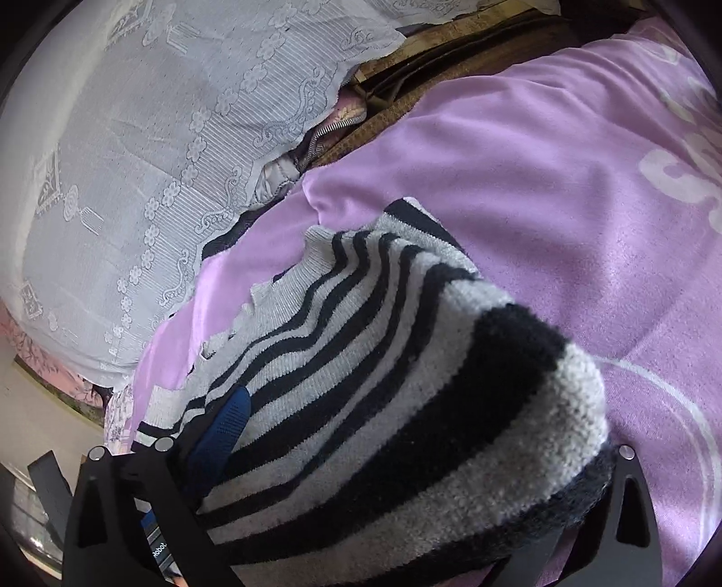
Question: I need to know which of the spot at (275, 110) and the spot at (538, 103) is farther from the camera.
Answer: spot at (275, 110)

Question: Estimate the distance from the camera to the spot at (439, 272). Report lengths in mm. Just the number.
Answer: 95

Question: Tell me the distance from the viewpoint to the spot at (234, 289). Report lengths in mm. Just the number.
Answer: 315

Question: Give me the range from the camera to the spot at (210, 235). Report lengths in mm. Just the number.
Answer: 510

